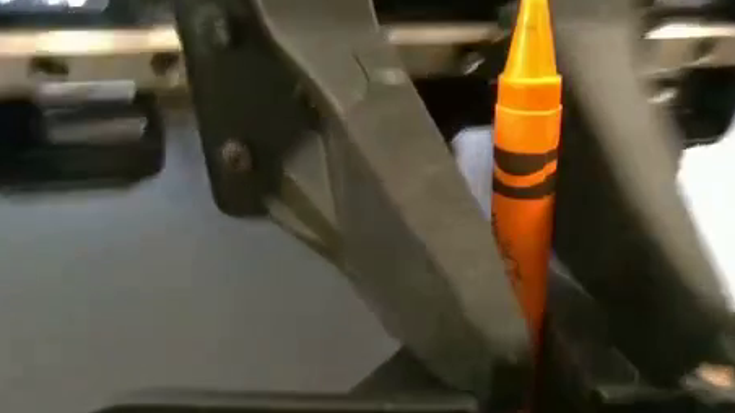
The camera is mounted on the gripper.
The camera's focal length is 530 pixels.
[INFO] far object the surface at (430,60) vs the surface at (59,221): the surface at (59,221)
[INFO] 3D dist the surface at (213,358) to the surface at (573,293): 0.24 m
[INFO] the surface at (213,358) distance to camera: 0.29 m
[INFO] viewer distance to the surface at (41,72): 0.10 m
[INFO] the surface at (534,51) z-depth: 0.07 m
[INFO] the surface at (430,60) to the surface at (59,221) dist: 0.40 m
